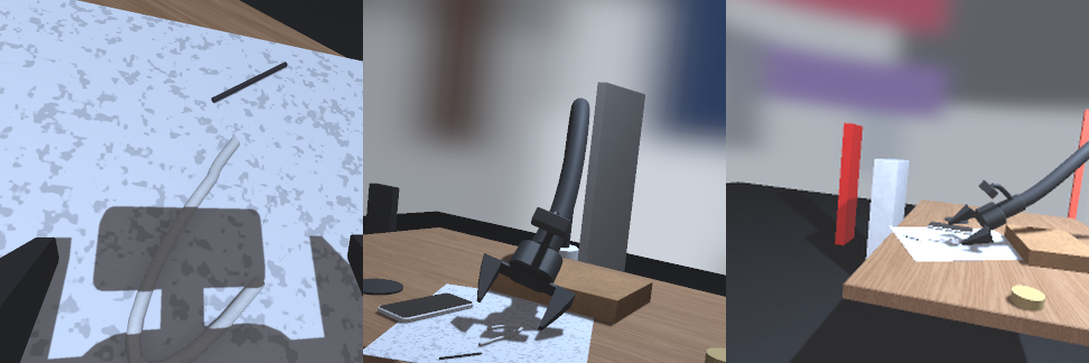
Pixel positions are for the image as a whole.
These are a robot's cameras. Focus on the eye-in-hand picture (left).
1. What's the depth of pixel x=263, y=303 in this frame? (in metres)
That's 0.161 metres.
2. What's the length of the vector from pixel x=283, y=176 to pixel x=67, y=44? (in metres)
Straight line: 0.122 metres.
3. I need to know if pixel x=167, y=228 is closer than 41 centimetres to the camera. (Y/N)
Y.
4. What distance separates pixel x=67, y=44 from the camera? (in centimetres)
It's 20.8 centimetres away.
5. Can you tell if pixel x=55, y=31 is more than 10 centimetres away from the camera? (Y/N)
Y.
